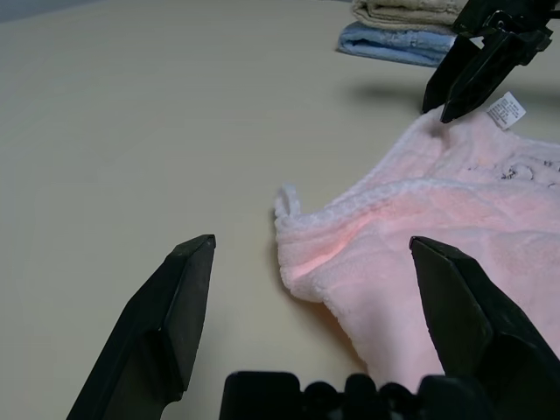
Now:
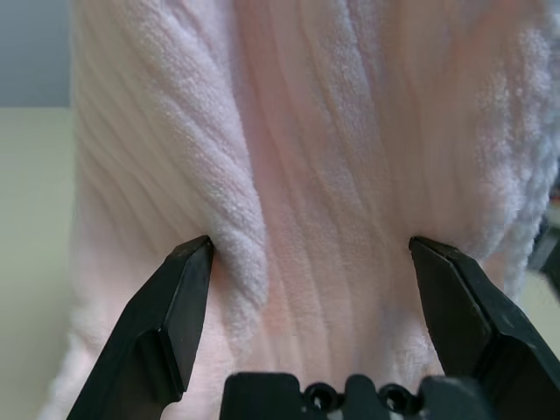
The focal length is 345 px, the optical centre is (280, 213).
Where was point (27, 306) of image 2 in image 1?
[193, 88]
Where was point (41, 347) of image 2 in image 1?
[210, 101]
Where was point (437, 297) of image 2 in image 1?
on the gripper
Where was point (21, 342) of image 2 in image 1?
[198, 100]
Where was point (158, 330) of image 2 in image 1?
on the gripper
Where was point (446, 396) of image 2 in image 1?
on the gripper
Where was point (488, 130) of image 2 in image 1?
out of view
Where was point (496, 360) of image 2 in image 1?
on the gripper
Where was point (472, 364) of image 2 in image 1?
on the gripper
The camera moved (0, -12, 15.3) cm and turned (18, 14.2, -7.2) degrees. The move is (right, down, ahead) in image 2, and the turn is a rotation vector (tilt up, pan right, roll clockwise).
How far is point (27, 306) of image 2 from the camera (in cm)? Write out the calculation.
In image 1: (193, 88)
Lens distortion: small
Corrected for the turn = (193, 88) rotated by (-18, -14.2, 7.2) degrees = (114, 180)
Parallax in y = 180 - 306 = -126 px
Pixels from centre = 180 - 213 = -33 px
Depth = (focal length · move down - pixels from centre · move ahead) / parallax = (345 · (-12) - (-33) · 15.3) / (-126) = (-4140 - (-504.9)) / (-126) = -3635.1 / (-126) = 28.8 cm
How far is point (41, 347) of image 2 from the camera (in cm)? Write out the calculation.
In image 1: (210, 101)
Lens distortion: small
Corrected for the turn = (210, 101) rotated by (-18, -14.2, 7.2) degrees = (129, 196)
Parallax in y = 196 - 347 = -151 px
Pixels from centre = 196 - 213 = -17 px
Depth = (focal length · move down - pixels from centre · move ahead) / parallax = (345 · (-12) - (-17) · 15.3) / (-151) = (-4140 - (-260.1)) / (-151) = -3879.9 / (-151) = 25.7 cm
